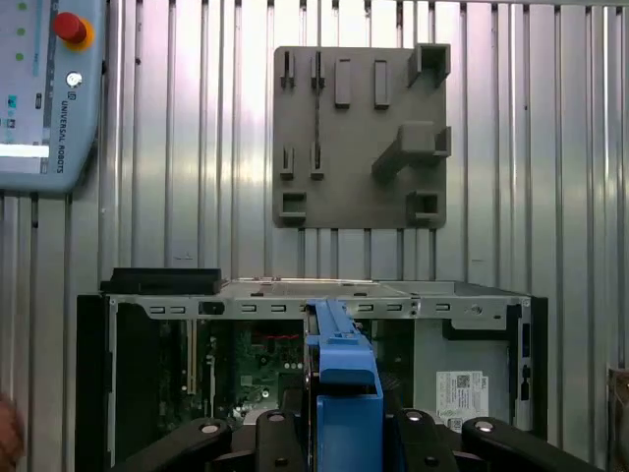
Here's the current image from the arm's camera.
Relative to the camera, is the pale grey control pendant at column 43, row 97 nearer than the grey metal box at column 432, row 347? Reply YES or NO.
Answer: NO
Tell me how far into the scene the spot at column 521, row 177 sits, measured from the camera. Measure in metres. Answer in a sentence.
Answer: From the lens, the spot at column 521, row 177 is about 0.480 metres away.
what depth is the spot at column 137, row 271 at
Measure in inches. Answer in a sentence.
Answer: The depth of the spot at column 137, row 271 is 12.8 inches.
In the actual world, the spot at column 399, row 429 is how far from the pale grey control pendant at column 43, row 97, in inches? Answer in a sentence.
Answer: The spot at column 399, row 429 and the pale grey control pendant at column 43, row 97 sit about 20.0 inches from each other.
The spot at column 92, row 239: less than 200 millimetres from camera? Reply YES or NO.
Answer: NO
